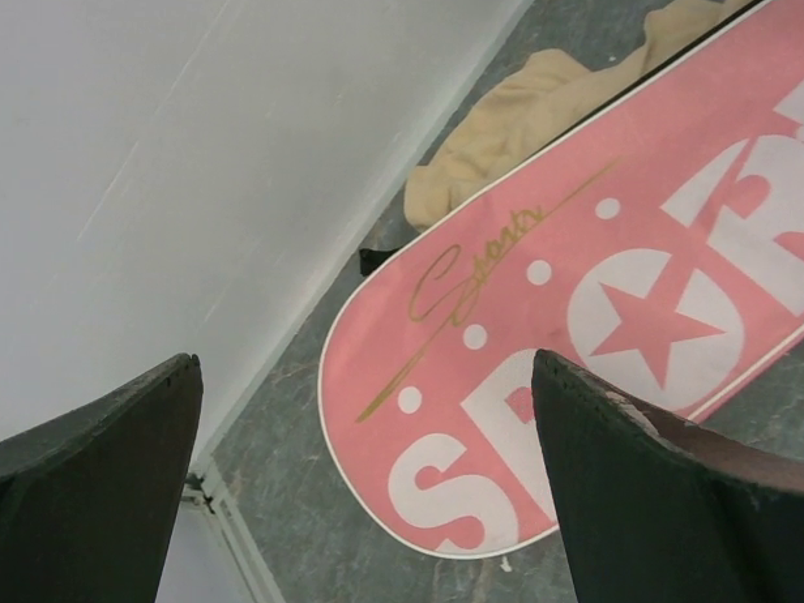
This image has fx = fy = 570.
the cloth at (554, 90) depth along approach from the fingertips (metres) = 0.341
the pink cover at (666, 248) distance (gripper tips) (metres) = 0.286
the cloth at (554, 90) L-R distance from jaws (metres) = 0.153 right
